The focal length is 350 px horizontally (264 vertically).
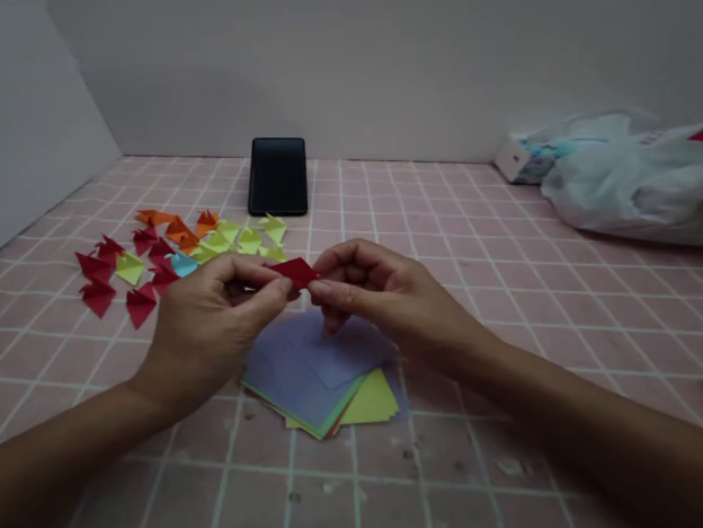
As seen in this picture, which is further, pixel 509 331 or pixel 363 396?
pixel 509 331

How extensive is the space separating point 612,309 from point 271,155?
0.437 meters

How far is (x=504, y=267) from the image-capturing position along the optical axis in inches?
16.32

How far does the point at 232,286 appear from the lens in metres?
0.252

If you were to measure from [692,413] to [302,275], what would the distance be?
0.305m

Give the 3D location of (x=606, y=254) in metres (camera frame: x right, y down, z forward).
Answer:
(0.277, -0.019, 0.453)

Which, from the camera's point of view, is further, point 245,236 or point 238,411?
point 245,236

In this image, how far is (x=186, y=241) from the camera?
36.7 centimetres

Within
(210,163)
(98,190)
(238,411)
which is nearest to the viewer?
(238,411)

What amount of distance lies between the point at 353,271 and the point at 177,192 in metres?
0.340

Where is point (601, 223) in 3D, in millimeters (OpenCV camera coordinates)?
(272, -65, 445)

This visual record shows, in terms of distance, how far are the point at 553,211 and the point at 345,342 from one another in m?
0.379

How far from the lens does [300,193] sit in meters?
0.450

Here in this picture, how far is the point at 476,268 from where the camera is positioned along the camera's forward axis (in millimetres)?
408

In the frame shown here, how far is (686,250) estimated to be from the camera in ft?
1.558

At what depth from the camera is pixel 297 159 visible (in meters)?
0.468

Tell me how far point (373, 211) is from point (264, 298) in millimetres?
284

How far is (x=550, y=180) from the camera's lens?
0.516 m

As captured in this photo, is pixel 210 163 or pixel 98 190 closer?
pixel 98 190

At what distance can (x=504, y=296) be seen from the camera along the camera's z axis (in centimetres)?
38.5

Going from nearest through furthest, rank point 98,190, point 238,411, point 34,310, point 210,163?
point 238,411
point 34,310
point 98,190
point 210,163

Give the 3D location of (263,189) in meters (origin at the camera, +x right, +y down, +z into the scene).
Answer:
(-0.119, -0.130, 0.441)

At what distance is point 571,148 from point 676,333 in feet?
1.009
